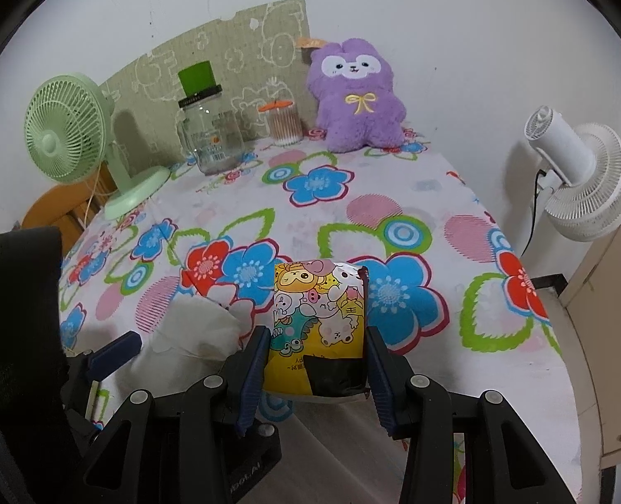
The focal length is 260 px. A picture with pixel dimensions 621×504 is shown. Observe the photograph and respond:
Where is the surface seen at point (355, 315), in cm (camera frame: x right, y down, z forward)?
(2.1, 2.9, 11.3)

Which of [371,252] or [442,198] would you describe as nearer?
[371,252]

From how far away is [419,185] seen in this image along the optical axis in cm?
25.9

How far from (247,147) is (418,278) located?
1.340ft

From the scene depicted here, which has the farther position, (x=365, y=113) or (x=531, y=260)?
(x=531, y=260)

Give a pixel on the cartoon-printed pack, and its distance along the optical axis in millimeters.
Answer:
[318, 312], 116 millimeters

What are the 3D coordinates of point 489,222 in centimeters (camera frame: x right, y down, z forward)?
(17.2, -3.1, 20.2)

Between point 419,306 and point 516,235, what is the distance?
74.9cm

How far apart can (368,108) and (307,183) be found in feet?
0.482

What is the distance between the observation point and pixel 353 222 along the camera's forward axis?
9.07 inches

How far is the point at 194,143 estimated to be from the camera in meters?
0.346

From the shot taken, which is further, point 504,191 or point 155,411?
point 504,191

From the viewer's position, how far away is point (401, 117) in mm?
328

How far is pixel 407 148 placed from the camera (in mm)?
336

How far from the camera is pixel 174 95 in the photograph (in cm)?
40.1

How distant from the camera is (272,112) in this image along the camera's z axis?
1.192 ft

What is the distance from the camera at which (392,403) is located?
0.065 meters

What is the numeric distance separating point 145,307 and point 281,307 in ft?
0.554
